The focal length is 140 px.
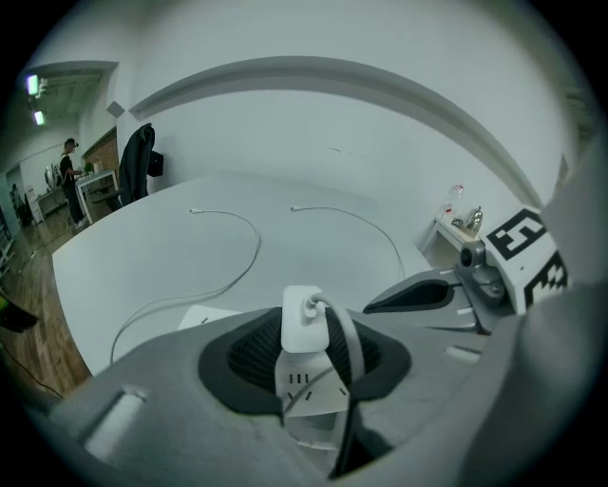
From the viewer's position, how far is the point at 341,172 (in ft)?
2.90

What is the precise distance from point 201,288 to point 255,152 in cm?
105.8

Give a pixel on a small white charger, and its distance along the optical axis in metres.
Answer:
(304, 320), 0.096 metres

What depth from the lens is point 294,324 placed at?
0.313ft

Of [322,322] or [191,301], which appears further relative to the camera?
[191,301]

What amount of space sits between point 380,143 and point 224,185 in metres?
0.93

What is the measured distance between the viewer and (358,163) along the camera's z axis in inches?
32.59

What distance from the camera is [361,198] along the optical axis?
0.79 meters

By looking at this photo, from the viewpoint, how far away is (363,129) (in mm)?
716

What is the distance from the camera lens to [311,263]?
260mm

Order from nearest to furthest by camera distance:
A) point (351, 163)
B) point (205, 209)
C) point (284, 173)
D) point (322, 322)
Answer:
point (322, 322) < point (205, 209) < point (351, 163) < point (284, 173)

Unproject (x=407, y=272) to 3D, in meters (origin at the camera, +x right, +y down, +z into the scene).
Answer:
(0.234, 0.073, 0.275)

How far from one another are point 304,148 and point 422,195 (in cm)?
88.0

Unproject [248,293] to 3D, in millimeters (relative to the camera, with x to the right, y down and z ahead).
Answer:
(-75, 74, 186)

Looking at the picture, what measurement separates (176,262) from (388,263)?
1.385 ft

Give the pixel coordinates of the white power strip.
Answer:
(310, 394)

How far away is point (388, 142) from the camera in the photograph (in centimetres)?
71.5

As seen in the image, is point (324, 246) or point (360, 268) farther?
point (324, 246)

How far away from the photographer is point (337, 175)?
89.9 cm
